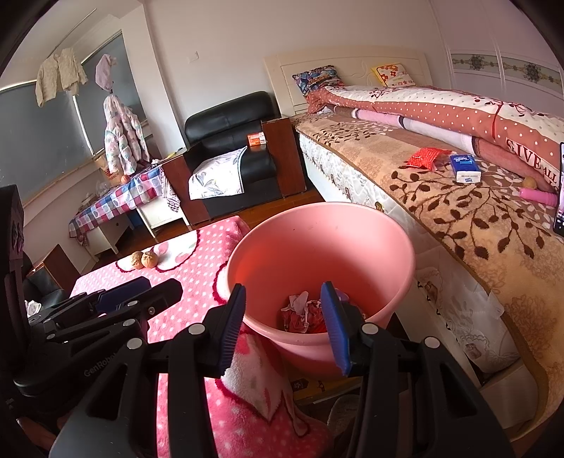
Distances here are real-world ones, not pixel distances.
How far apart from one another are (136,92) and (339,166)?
6.741 ft

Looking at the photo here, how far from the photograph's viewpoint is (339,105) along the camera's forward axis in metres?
1.123

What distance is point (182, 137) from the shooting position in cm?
175.6

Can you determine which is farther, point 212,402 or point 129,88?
point 129,88

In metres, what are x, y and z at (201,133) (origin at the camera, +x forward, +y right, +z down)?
(1.658, -0.714, -0.860)

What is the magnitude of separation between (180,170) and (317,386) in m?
1.425

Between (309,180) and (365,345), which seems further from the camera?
(309,180)

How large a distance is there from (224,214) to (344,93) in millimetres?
1143

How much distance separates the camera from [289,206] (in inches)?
55.82

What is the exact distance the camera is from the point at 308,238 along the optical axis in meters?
0.356

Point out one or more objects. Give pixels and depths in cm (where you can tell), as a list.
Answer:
- red wrapper [427,158]: 34.9 cm
- pink dotted blanket [197,254]: 36.6 cm
- pink tube [538,196]
- pink plastic bin [317,240]: 35.8 cm
- blue-white tissue pack [464,168]: 28.0 cm

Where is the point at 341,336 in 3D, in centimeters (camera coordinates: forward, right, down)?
(7.6, 2.3, 4.1)

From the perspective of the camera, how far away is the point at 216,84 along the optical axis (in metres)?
1.589

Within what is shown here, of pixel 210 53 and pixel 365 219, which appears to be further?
pixel 210 53

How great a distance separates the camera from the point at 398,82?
4.720 ft

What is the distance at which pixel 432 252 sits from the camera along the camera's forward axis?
1.049ft

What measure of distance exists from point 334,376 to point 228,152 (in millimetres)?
1709

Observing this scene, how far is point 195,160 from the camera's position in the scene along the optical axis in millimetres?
1434
